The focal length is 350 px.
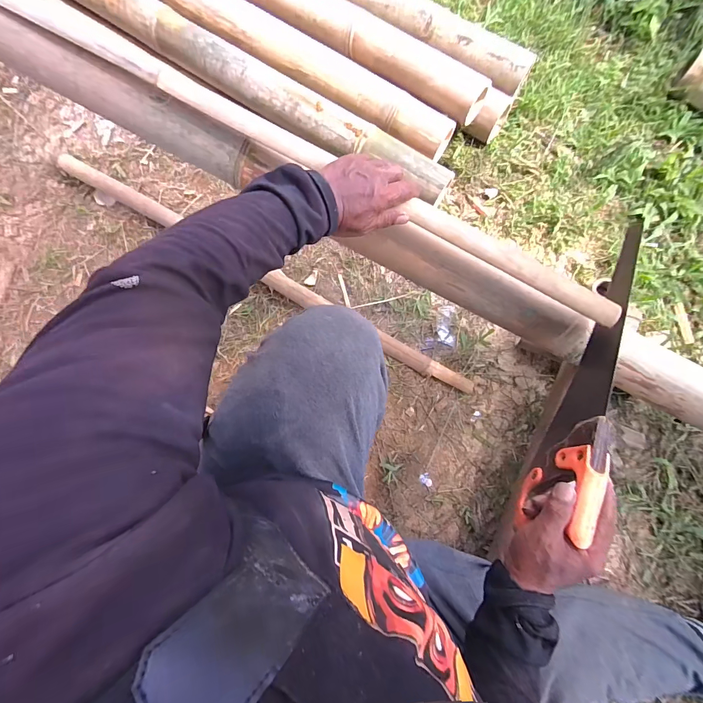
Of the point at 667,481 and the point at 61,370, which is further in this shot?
the point at 667,481

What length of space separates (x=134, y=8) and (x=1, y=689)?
111.0 centimetres

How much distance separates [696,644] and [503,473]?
1.173 feet

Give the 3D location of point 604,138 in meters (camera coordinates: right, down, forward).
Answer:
(0.579, -0.487, 0.811)

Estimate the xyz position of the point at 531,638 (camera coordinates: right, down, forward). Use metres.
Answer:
(0.184, 0.292, 0.361)

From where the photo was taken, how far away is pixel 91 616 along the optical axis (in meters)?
0.11

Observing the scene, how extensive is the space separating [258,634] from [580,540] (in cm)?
36.1

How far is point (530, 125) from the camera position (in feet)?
2.69

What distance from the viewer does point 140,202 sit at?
0.80 meters

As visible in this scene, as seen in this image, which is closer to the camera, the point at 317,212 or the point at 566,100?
the point at 317,212

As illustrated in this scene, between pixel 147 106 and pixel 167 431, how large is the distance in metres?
0.55

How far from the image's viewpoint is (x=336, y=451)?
15.08 inches

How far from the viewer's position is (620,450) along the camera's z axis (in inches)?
27.46

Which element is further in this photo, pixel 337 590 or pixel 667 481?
pixel 667 481

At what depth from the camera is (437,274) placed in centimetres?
52.5

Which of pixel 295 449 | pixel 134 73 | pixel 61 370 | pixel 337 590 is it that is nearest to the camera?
pixel 61 370

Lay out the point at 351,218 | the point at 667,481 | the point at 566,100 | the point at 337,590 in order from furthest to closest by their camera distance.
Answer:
the point at 566,100 → the point at 667,481 → the point at 351,218 → the point at 337,590

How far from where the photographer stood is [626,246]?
0.52m

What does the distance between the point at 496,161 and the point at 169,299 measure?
83.5 cm

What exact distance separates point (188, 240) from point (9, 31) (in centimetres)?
56.7

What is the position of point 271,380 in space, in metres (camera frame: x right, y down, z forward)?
(-0.078, 0.029, 0.349)

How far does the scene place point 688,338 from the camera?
2.447 ft

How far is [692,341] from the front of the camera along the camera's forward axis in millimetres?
741
